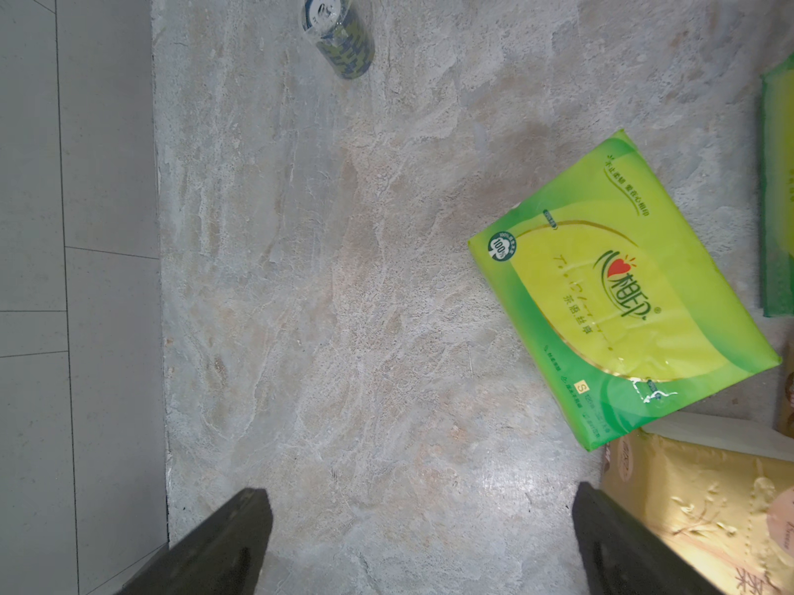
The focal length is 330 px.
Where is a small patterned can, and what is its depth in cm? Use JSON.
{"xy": [335, 29], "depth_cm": 23.3}
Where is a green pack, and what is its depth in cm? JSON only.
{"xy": [639, 333], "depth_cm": 16.4}
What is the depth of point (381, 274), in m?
0.275
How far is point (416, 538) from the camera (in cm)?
27.0
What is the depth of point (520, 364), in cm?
24.5
